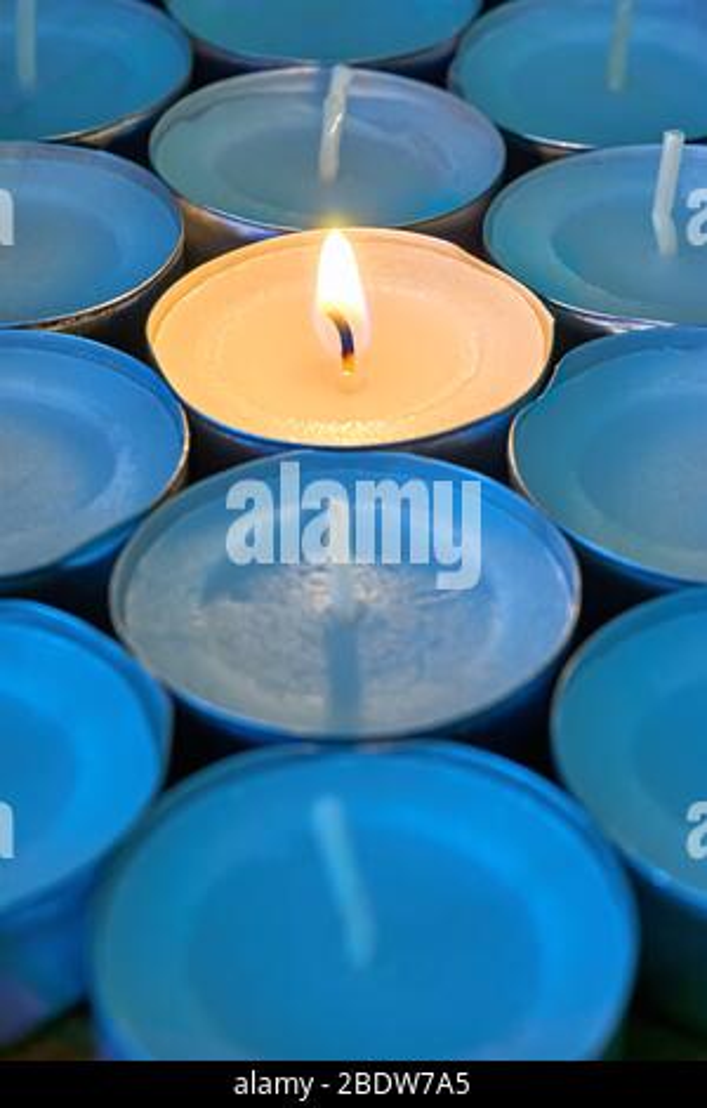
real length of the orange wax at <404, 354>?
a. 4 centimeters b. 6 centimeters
a
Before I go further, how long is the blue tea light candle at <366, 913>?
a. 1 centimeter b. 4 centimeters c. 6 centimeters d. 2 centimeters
b
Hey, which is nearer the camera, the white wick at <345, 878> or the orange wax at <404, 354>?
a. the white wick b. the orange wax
a
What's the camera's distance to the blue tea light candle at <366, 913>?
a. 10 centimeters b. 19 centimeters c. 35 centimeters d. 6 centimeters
b
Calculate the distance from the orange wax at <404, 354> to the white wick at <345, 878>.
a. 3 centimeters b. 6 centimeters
b
